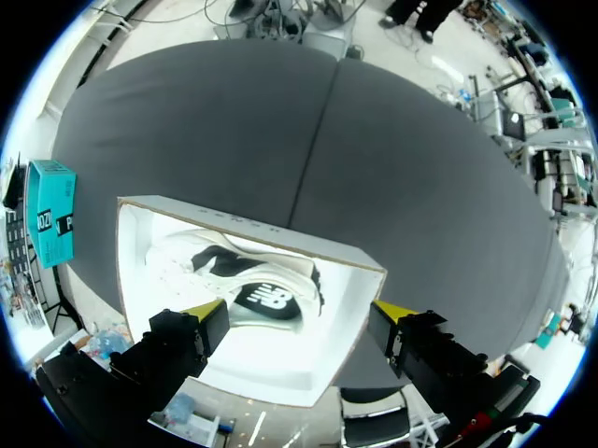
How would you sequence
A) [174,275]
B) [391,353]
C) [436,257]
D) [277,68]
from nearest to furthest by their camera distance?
[391,353], [174,275], [277,68], [436,257]

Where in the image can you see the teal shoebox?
[51, 225]

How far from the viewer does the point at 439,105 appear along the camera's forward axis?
26.7 cm

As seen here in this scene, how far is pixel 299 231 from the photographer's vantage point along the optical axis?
302mm

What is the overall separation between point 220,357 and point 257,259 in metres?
0.256

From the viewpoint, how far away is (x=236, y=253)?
263mm

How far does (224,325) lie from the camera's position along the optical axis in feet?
0.322

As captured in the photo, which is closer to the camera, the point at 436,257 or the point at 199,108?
the point at 199,108

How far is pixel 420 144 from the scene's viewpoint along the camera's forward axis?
28.1 centimetres

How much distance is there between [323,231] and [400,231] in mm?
133

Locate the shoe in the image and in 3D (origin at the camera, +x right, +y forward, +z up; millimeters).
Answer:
[244,281], at (-64, 216, -60)

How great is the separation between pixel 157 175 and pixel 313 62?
35.2 centimetres

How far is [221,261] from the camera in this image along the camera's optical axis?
0.239 m

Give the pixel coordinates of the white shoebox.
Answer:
(350, 309)

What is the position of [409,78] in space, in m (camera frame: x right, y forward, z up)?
(0.217, 0.259, 0.298)

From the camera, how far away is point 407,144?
0.922 feet

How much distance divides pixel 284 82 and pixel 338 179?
0.635ft

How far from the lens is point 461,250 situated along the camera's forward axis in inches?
12.19

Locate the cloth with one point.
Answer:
(313, 150)

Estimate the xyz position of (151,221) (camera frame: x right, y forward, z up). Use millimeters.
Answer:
(-270, 286, 14)
